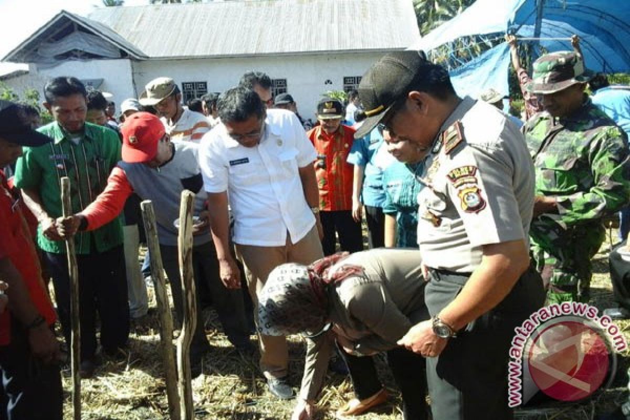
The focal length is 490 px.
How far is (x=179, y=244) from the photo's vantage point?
219 cm

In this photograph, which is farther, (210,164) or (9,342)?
(210,164)

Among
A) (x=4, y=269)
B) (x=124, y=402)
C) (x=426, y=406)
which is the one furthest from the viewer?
(x=124, y=402)

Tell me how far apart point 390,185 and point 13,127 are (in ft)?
7.14

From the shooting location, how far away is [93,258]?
3.48 m

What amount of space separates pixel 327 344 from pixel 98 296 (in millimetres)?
2115

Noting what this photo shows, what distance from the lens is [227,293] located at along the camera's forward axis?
3.60 m

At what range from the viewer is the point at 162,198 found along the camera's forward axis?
10.7 ft

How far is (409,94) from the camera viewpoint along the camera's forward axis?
1600 millimetres

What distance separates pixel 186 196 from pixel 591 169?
2.13 metres

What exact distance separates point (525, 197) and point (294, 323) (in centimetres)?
104

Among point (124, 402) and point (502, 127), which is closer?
point (502, 127)

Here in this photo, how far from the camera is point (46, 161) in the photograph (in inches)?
128

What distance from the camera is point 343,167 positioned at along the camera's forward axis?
4.82m

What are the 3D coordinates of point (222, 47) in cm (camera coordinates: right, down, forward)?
(-412, -726, 2186)

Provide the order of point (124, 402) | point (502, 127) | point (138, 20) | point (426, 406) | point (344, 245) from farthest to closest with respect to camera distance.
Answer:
point (138, 20), point (344, 245), point (124, 402), point (426, 406), point (502, 127)

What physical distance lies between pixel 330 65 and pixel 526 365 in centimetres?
2084

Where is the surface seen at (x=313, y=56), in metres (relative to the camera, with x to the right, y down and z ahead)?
(-0.06, -6.73, 21.52)

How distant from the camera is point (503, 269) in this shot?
147 centimetres

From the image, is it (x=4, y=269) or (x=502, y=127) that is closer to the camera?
(x=502, y=127)

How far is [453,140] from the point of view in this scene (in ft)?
5.01

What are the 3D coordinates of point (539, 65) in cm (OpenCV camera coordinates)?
(129, -83, 281)

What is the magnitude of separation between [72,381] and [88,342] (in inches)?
35.3
